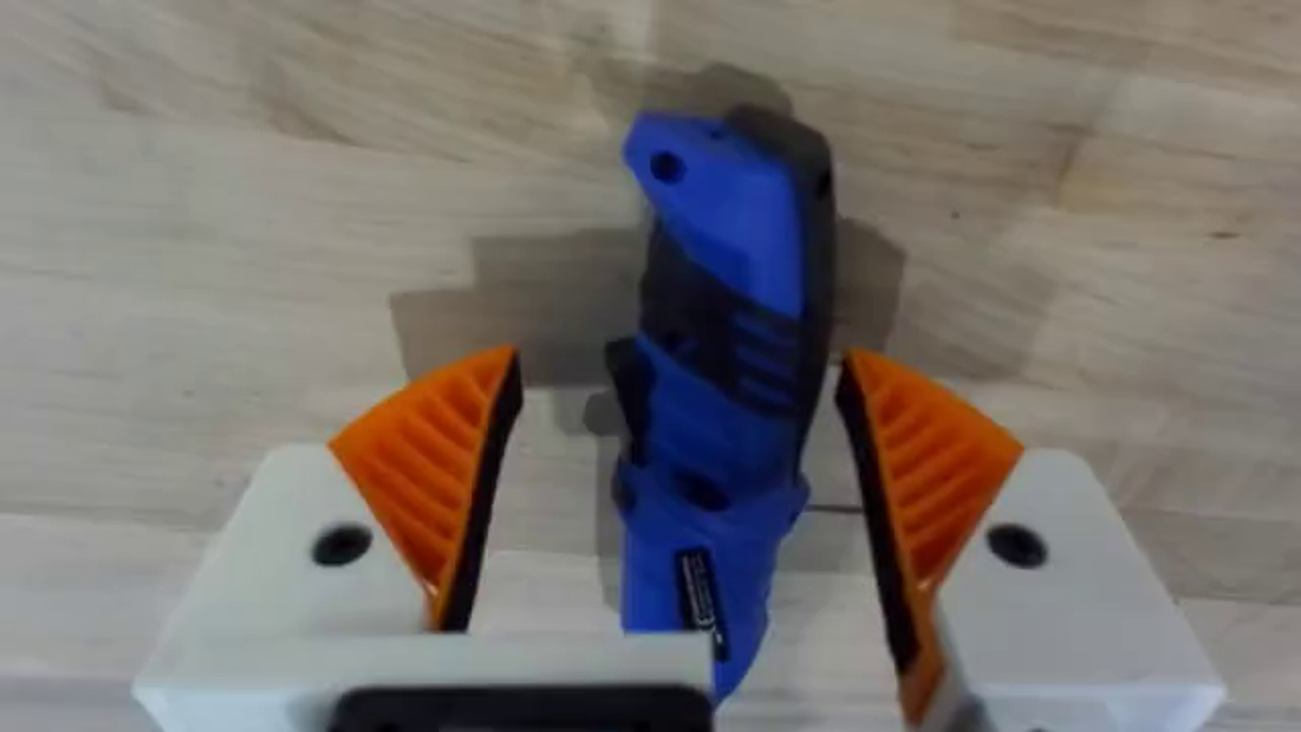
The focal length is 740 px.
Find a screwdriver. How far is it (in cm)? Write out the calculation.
Location: (712, 387)
Edge pixels: (619, 395), (812, 410)
Span in the image = sqrt((812 - 619)**2 + (410 - 395)**2) = 194 px
True span ~ 5.1 cm
Distance = focal length * true span / span in the image = 740 * 5.1 / 194 = 19.5 cm
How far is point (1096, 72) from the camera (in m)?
0.163
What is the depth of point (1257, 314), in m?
0.200
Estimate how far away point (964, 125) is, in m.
0.167
